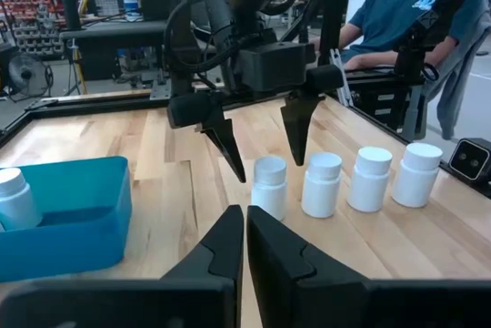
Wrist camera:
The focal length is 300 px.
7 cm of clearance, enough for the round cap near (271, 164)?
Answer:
Yes
